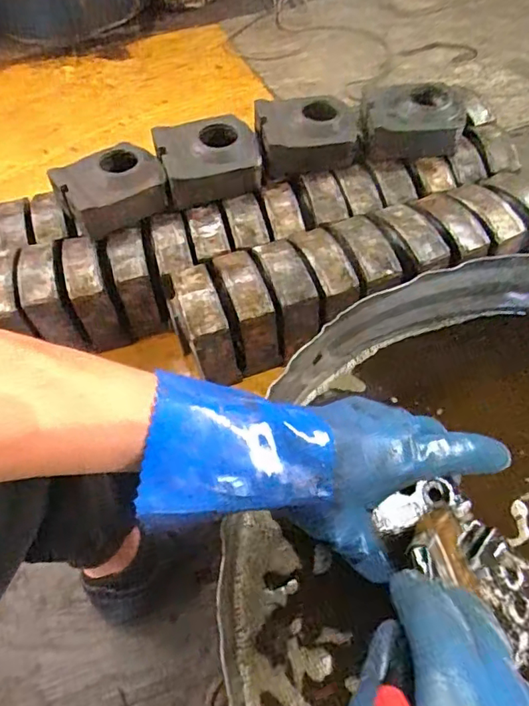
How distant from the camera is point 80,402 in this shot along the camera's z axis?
0.999 ft

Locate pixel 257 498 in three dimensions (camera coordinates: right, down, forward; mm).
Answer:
(-4, 87, 320)

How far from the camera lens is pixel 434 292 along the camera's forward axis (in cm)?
56.3

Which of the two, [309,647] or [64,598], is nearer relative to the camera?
[309,647]

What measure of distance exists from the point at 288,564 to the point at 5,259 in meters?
0.818

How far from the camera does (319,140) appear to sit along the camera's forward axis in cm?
103.1

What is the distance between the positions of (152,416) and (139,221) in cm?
79.9

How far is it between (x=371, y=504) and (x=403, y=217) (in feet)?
2.395

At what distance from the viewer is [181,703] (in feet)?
2.235

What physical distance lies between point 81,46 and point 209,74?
60.2 cm

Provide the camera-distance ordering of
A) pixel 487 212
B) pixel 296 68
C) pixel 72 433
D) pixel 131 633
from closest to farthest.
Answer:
1. pixel 72 433
2. pixel 131 633
3. pixel 487 212
4. pixel 296 68

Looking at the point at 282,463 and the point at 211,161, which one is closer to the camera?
the point at 282,463

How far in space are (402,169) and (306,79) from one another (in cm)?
87.0

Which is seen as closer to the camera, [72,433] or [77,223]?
[72,433]

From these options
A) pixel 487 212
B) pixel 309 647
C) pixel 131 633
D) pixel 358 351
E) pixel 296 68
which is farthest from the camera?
pixel 296 68

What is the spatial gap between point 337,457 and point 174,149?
0.838 metres

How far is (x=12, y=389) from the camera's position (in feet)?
0.940

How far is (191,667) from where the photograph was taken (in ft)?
2.308

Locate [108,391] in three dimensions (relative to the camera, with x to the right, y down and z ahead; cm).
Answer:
(-9.2, 2.3, 31.4)

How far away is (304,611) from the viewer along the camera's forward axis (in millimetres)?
453

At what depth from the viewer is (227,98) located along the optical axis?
5.451ft

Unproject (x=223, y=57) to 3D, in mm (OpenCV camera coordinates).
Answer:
(-138, -998, 1801)

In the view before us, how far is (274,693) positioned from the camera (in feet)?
1.382
